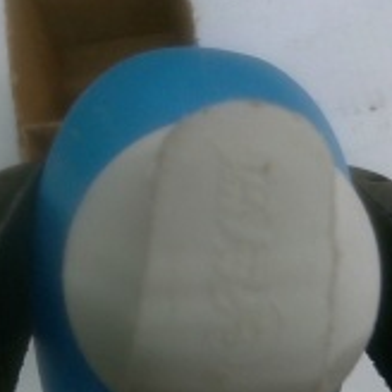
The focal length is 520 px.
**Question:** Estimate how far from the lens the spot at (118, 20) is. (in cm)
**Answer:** around 38.6 cm

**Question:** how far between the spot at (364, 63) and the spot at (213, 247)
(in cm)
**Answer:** around 41.5 cm

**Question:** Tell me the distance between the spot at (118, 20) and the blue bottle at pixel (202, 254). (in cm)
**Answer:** around 35.7 cm

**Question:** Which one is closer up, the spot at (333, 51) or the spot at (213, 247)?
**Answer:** the spot at (213, 247)

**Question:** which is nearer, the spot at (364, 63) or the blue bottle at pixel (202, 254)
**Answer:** the blue bottle at pixel (202, 254)

